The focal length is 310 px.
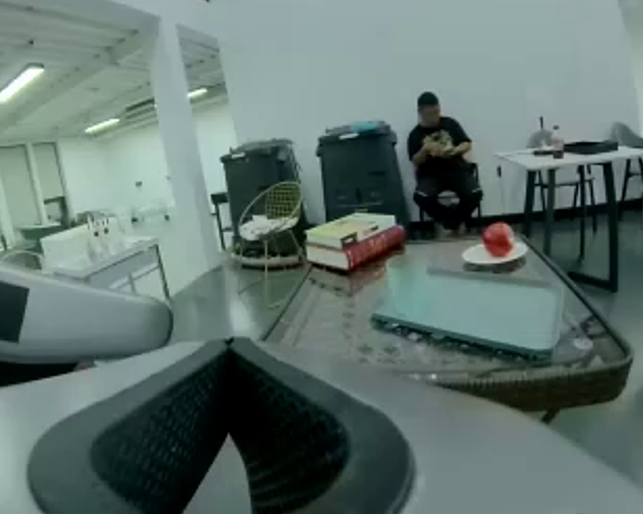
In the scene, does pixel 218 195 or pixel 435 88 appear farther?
pixel 218 195

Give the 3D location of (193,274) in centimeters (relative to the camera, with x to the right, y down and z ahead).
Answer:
(-115.6, 19.4, 276.2)

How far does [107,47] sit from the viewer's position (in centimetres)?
248.7

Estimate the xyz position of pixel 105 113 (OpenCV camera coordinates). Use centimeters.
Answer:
(-347.7, -228.4, 397.7)

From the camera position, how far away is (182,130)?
231.8 cm

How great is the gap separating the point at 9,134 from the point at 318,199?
5320mm

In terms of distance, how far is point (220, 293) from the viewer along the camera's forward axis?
2.372 metres

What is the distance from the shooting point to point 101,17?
5.281ft

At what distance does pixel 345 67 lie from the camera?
2.651m

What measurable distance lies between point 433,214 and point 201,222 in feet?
6.350

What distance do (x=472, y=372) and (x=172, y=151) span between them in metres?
2.630

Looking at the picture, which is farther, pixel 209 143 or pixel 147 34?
pixel 209 143

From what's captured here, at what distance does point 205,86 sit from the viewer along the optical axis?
4.101m

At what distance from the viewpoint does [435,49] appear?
244.4cm

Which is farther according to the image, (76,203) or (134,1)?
(76,203)

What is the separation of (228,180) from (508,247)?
2212 mm

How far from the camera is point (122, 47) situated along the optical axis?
8.251 feet

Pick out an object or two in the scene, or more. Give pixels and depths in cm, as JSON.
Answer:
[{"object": "tray", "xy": [477, 314], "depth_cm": 60.7}]
